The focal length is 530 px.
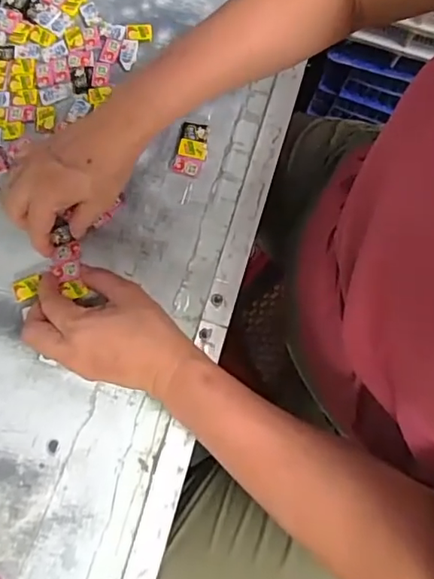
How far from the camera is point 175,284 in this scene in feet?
1.626

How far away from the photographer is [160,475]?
495 millimetres

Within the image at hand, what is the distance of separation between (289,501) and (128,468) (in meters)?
0.158

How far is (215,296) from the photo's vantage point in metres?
0.492

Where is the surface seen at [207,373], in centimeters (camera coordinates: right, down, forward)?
(-0.9, 5.6, 43.1)

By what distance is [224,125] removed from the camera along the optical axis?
0.490 metres

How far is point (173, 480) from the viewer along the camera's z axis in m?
0.493

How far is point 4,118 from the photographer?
486mm

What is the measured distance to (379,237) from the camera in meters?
0.326

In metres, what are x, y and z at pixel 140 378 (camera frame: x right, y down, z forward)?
(-0.061, 0.061, 0.441)

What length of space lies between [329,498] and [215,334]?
0.521 ft

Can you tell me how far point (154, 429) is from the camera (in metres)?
0.496

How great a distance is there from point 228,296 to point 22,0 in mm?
371

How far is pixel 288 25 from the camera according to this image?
37.5 cm

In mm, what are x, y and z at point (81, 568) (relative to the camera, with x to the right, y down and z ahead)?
(-111, 210, 493)

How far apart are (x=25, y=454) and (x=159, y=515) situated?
4.85 inches

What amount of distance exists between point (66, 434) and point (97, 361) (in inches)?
3.96
